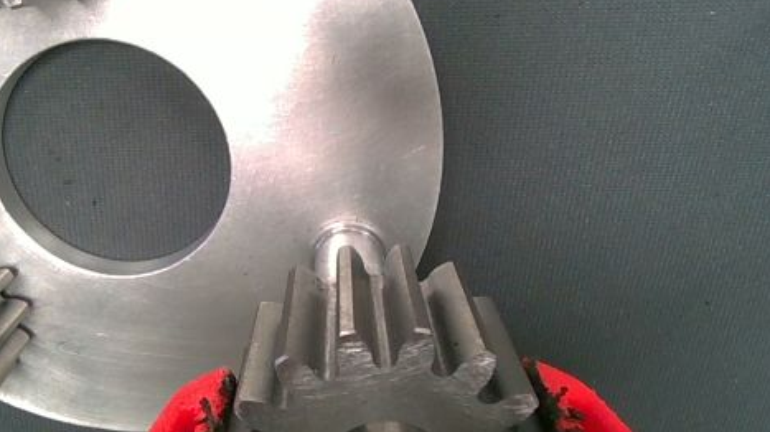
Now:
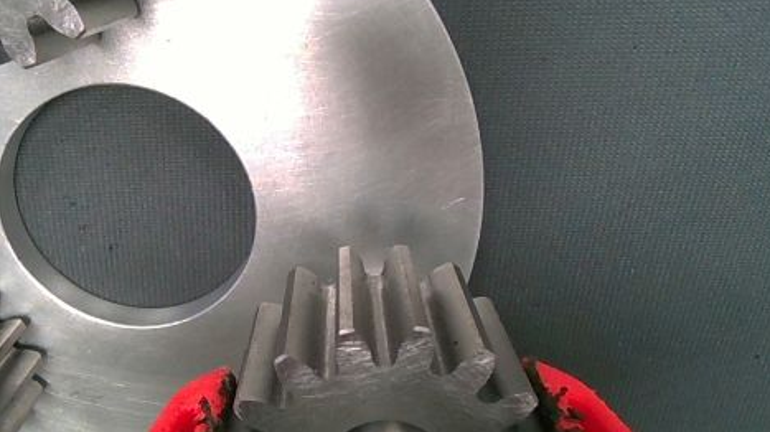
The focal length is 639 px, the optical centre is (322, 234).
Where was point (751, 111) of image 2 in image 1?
[696, 82]
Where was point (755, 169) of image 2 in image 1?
[700, 137]
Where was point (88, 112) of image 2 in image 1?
[73, 70]
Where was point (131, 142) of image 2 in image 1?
[114, 100]
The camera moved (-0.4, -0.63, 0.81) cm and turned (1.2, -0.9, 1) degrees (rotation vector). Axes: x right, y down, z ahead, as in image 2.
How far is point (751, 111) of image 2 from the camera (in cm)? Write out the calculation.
Same point in image 1: (696, 82)
Lens distortion: small
Corrected for the turn = (696, 82) rotated by (-1.2, 0.9, -1) degrees = (705, 88)
Disparity in x = 705 - 751 = -46 px
Pixels from centre = 705 - 322 = 383 px
Depth = (focal length * move right - pixels from centre * move ahead) / disparity = (639 * (-0.4) - 383 * 0.81) / (-46) = (-255.6 - 310.23) / (-46) = -565.83 / (-46) = 12.3 cm
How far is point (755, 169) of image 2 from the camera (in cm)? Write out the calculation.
Same point in image 1: (700, 137)
Lens distortion: small
Corrected for the turn = (700, 137) rotated by (-1.2, 0.9, -1) degrees = (711, 143)
Disparity in x = 711 - 755 = -44 px
Pixels from centre = 711 - 322 = 389 px
Depth = (focal length * move right - pixels from centre * move ahead) / disparity = (639 * (-0.4) - 389 * 0.81) / (-44) = (-255.6 - 315.09) / (-44) = -570.69 / (-44) = 13.0 cm
